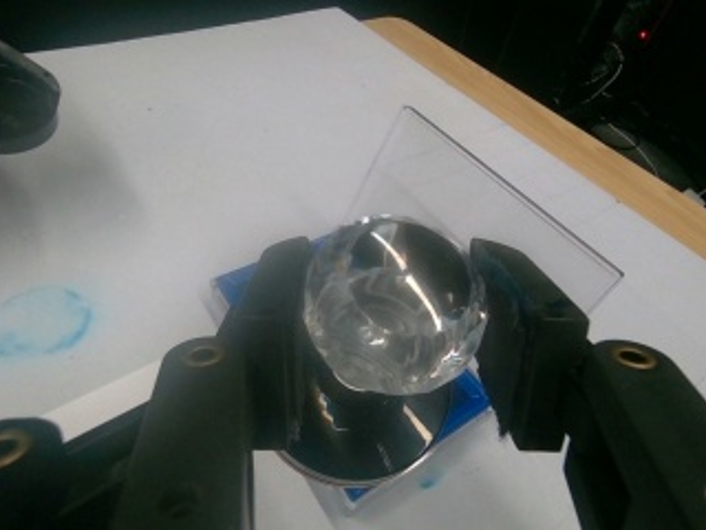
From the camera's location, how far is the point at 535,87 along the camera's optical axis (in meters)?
1.51

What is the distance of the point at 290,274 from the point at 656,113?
2.09m

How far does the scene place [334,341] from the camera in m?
0.09

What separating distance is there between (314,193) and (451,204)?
12.5 cm

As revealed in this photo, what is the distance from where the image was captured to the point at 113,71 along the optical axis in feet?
1.37

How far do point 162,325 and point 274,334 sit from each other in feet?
0.65

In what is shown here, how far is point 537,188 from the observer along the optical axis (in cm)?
37.6

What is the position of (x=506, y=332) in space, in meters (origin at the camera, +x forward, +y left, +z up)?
(0.085, -0.027, -0.012)

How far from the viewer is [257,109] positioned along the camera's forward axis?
403 millimetres

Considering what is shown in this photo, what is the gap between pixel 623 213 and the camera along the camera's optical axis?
1.205 ft

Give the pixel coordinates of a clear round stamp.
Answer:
(391, 303)

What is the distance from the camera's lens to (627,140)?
181.2 cm

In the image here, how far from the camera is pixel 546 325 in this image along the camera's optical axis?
0.246ft

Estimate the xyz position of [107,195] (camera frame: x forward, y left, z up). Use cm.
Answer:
(31.3, 16.2, 4.6)

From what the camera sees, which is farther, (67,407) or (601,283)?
(67,407)

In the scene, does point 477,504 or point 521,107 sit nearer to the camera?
point 477,504

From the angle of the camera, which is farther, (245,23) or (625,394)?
(245,23)

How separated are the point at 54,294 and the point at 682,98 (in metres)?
2.00
